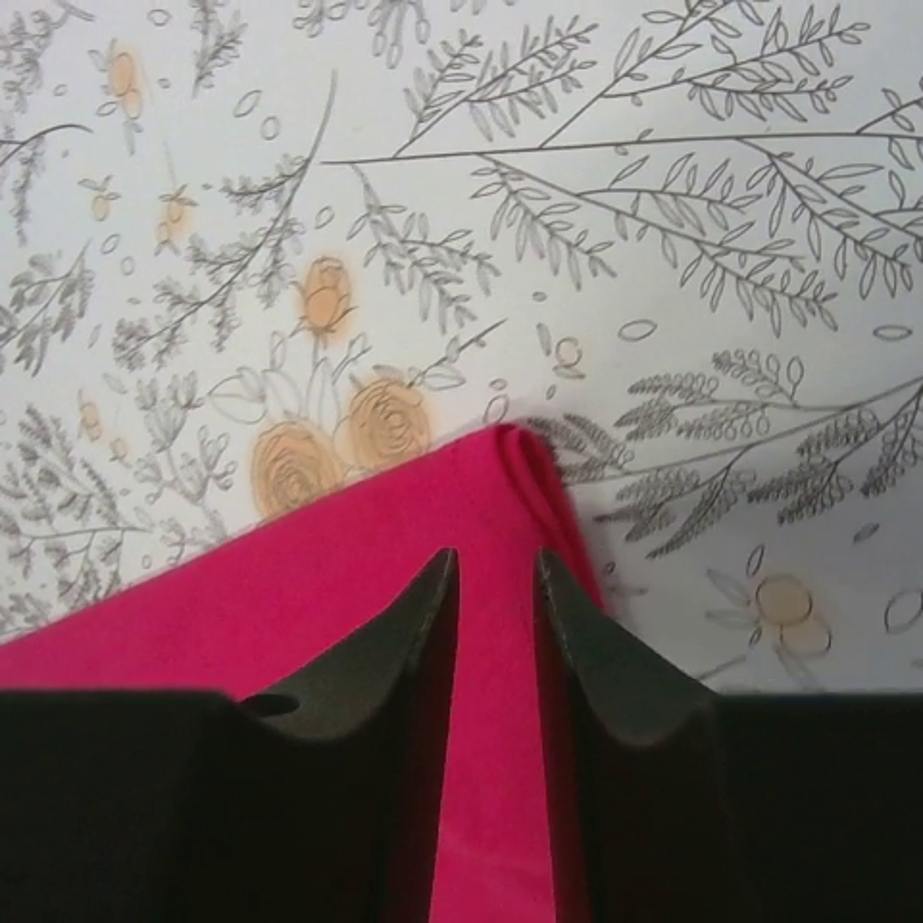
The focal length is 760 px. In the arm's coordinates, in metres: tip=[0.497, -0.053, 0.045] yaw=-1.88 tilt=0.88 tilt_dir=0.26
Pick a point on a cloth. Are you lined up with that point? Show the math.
Cloth: pixel (245, 614)
Where the gripper would land if lowered straight down: (553, 540)
Offset right in the picture ~ -0.112 m
Offset up in the picture ~ -0.042 m
Picture right, in the arm's axes = (cos(yaw), sin(yaw)) = (cos(-1.88), sin(-1.88)) = (-0.304, -0.953)
Picture up, in the arm's axes = (-sin(yaw), cos(yaw)) = (0.953, -0.304)
Move = offset right * picture right + offset up * picture up = -0.112 * (-0.304, -0.953) + (-0.042) * (0.953, -0.304) = (-0.006, 0.120) m
Target = tip + move = (0.497, -0.053) + (-0.006, 0.120) = (0.491, 0.067) m
Length of the move = sqrt((-0.006)**2 + 0.120**2) = 0.120 m
Lined up (within 0.02 m)? 0.120 >= 0.02, so no
